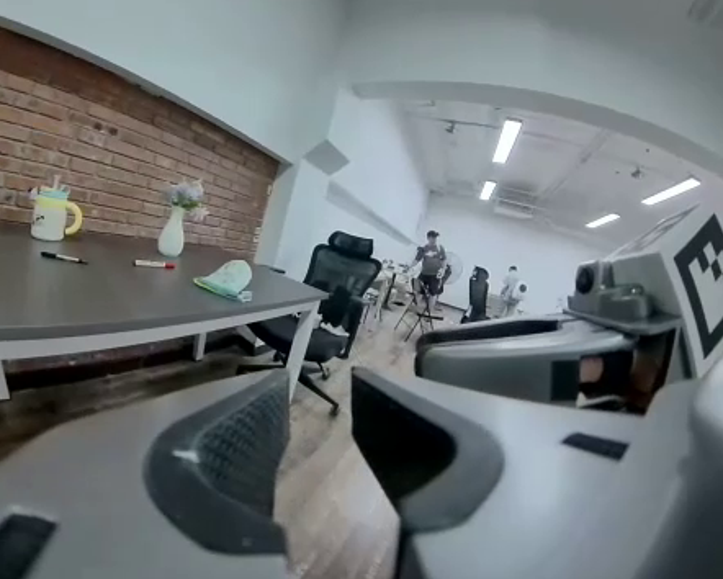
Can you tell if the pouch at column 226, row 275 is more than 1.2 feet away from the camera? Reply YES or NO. YES
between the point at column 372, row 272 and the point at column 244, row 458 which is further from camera point at column 372, row 272
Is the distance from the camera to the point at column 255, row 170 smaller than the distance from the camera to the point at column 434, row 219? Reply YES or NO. YES
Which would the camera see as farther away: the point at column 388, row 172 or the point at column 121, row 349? point at column 388, row 172
